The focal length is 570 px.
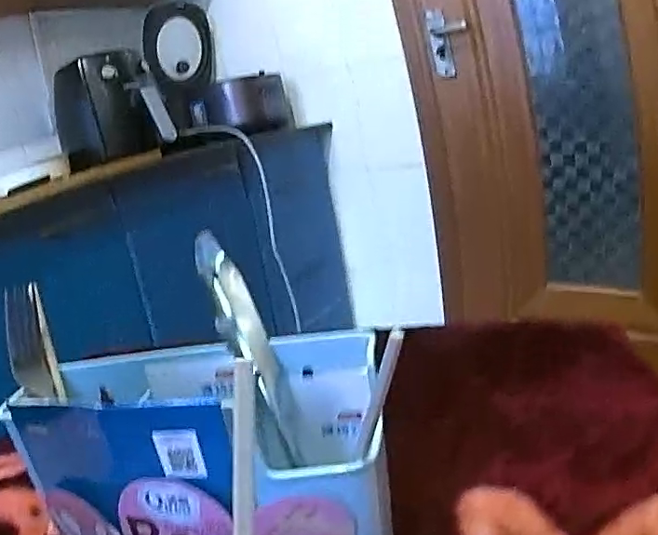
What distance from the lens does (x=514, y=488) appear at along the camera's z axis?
30.1 cm

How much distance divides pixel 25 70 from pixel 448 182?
1.14 meters

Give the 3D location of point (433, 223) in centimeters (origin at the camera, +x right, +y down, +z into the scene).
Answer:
(27.9, -12.6, 152.8)

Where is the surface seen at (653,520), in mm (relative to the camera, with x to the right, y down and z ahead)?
(189, 123, 261)

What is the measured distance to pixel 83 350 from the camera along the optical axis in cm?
89.4

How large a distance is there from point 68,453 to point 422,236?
55.65 inches

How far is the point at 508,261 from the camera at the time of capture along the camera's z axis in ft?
4.79

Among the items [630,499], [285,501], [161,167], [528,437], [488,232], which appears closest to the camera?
[285,501]

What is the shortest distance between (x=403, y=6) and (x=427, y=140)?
0.37 m

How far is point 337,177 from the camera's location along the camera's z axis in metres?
1.65

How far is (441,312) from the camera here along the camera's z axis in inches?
64.04

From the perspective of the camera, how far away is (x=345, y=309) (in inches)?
67.40

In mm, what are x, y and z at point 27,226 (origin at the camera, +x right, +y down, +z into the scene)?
(-460, -88, 810)

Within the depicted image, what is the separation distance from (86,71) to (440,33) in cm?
83.3

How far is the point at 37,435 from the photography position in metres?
0.24

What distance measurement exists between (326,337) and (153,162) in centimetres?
84.6

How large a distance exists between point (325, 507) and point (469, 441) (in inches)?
6.20

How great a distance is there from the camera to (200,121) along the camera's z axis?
145.1cm

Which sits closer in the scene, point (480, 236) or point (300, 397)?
point (300, 397)

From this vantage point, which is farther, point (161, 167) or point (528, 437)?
point (161, 167)

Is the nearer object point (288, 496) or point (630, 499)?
point (288, 496)

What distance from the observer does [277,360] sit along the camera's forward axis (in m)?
0.28

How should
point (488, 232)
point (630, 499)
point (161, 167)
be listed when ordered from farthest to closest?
1. point (488, 232)
2. point (161, 167)
3. point (630, 499)
